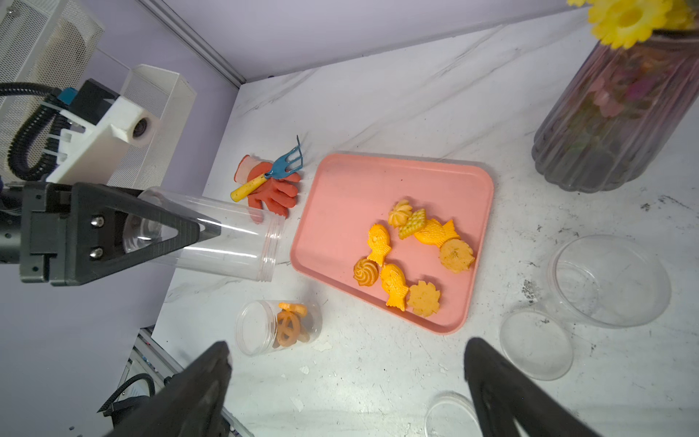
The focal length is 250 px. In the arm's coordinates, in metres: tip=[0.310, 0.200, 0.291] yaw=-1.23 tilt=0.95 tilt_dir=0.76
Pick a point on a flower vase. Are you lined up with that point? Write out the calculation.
Flower vase: pixel (612, 125)
Spot straight below the gripper: (449, 329)
Gap right in the image ≈ 0.164 m
Gap up in the image ≈ 0.153 m
Image right, in the arm's axes = (cos(yaw), sin(yaw)) = (cos(-1.23), sin(-1.23)) = (0.334, -0.942)
Image up, in the arm's axes = (-sin(yaw), cos(yaw)) = (0.942, 0.334)
Move = gap right * image right + gap up * image up = 0.164 * (0.334, -0.942) + 0.153 * (0.942, 0.334) = (0.199, -0.103) m
Goal = tip + move = (0.310, 0.200) + (0.199, -0.103) = (0.509, 0.097) m
Length of the move = sqrt(0.199^2 + (-0.103)^2) = 0.224 m
Lined up (within 0.02 m)? 0.224 >= 0.02, so no
